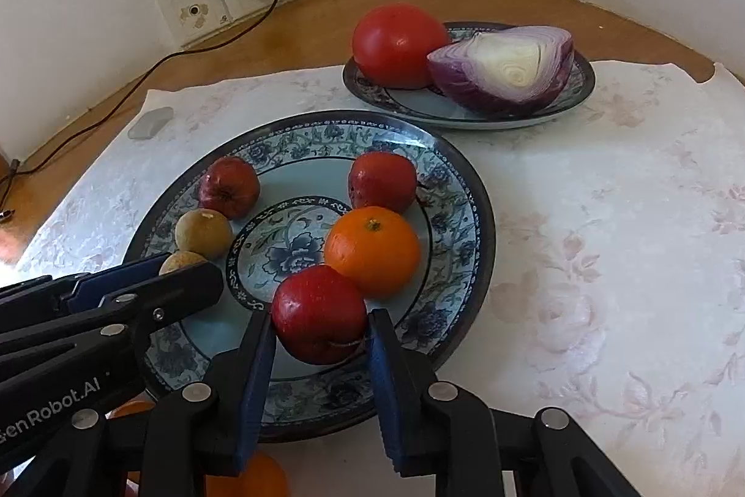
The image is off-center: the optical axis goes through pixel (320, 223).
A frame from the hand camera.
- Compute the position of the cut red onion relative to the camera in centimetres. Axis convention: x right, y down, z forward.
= (9.3, -7.3, 14.8)
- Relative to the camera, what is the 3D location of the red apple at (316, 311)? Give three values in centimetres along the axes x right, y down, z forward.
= (-0.2, 2.5, 10.7)
